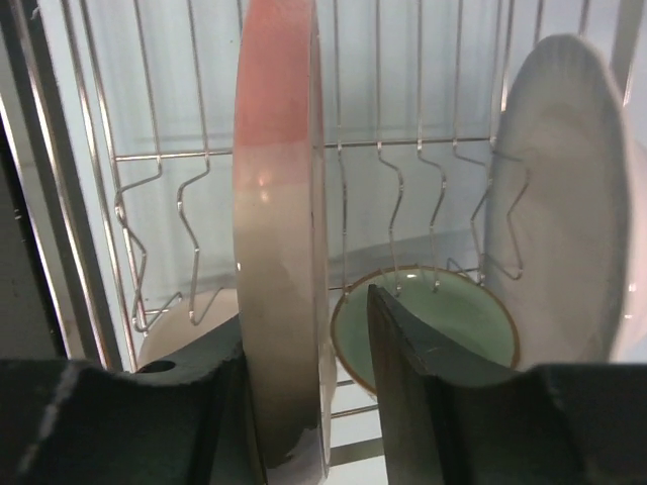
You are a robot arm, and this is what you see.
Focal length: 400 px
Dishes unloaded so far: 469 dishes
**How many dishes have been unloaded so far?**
469 dishes

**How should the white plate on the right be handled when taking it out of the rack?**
Grip it firmly by the rim and lift it out slowly so it doesn't knock against the wires or other dishes.

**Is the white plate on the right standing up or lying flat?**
Standing upright

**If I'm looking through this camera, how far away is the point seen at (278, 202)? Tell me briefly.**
3.0 inches or so.

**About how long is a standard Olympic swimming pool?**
A standard Olympic swimming pool is 50 metres long.

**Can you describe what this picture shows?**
A dark two-fingered gripper is at a wire dish rack that holds upright plates, with a green dish and another pale dish behind them.

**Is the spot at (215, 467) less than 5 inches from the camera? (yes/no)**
Yes.

